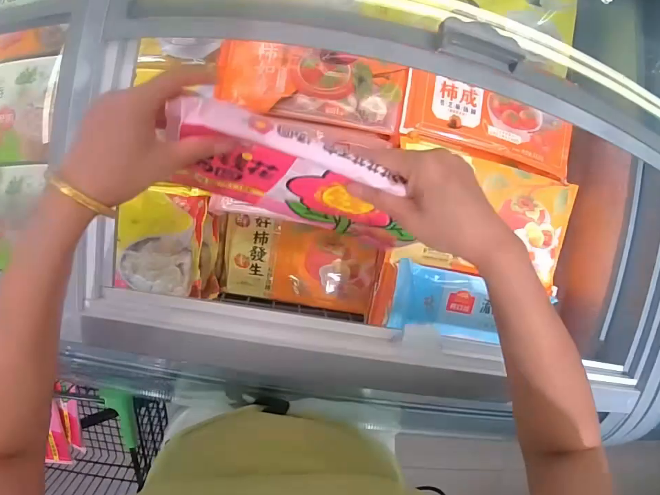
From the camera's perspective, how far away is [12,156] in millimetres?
564

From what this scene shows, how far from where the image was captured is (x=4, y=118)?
549 mm

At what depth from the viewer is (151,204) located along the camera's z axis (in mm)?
562

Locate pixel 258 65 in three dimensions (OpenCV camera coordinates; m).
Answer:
(-0.093, -0.266, 0.564)

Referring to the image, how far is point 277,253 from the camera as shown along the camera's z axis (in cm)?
73.2

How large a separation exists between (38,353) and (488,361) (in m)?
0.408

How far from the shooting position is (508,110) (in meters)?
0.566

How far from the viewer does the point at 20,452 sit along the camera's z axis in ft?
0.638

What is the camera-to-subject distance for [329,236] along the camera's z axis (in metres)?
0.736

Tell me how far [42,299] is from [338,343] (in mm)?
270

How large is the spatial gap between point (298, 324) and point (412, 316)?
0.203 metres

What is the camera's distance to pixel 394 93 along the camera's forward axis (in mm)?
585

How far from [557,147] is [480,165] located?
0.155 m

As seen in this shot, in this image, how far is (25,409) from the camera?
20.8 centimetres

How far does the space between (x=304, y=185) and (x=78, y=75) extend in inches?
9.58

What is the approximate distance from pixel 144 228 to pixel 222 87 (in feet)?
0.766

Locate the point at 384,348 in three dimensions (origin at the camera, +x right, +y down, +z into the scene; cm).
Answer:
(5.5, 9.8, 40.8)

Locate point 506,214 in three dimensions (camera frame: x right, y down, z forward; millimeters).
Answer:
(256, -55, 575)
